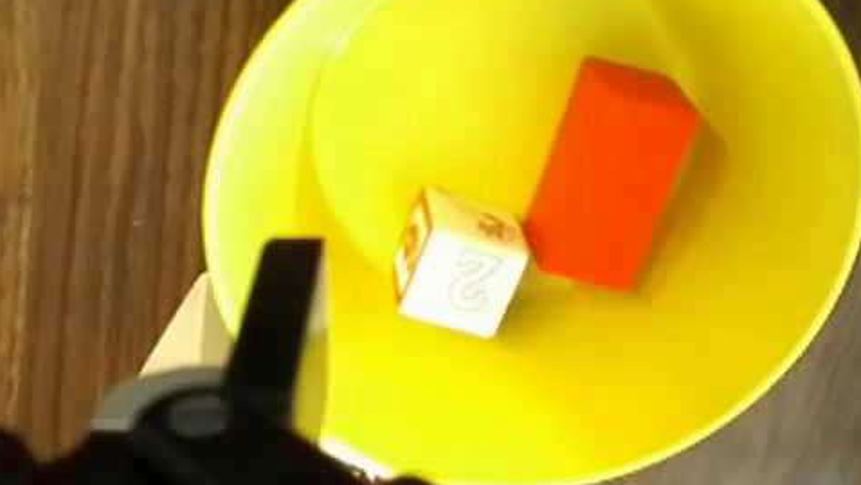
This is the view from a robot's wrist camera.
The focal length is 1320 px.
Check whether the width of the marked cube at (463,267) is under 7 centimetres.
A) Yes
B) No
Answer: A) Yes
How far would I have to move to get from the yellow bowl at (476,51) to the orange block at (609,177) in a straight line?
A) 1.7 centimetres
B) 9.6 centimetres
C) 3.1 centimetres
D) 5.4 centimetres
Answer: D) 5.4 centimetres
